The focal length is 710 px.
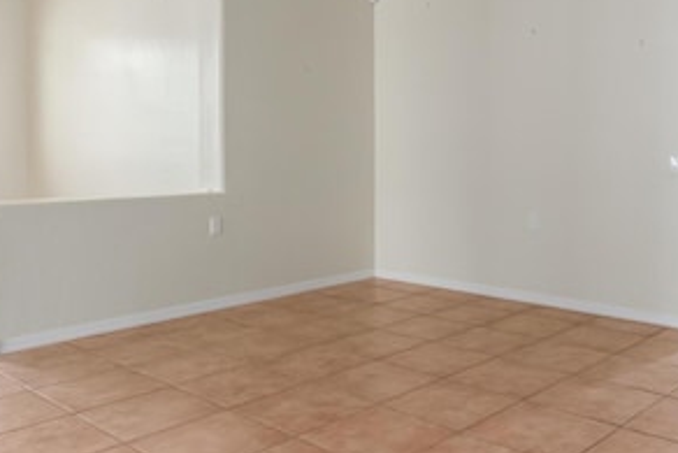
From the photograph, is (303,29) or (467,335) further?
(303,29)

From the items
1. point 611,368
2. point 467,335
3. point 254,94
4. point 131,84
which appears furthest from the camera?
point 131,84

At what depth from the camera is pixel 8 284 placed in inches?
169

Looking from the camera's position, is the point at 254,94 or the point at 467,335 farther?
the point at 254,94

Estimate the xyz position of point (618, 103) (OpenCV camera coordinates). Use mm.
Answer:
(1846, -808, 4461)

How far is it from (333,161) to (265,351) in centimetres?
211

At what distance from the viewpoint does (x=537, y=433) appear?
9.57ft

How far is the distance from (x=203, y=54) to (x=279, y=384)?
2.66m

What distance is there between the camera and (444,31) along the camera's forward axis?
5474 millimetres

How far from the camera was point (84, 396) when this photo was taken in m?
3.57

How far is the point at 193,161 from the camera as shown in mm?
5697

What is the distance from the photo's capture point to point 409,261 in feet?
19.6

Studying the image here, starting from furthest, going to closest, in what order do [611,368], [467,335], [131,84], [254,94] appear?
[131,84] > [254,94] > [467,335] > [611,368]

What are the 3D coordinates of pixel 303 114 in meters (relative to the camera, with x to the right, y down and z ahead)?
(-0.26, -0.89, 5.57)

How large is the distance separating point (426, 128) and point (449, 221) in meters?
0.78

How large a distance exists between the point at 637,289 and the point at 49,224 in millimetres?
3643

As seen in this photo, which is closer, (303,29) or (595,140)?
(595,140)

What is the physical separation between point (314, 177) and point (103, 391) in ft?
8.45

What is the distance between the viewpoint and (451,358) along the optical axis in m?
3.91

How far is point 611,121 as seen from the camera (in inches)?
178

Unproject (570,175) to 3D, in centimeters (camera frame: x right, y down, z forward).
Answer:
(161, -36, 480)

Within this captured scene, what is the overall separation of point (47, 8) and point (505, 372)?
6317 mm

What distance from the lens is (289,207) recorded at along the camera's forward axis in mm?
5579
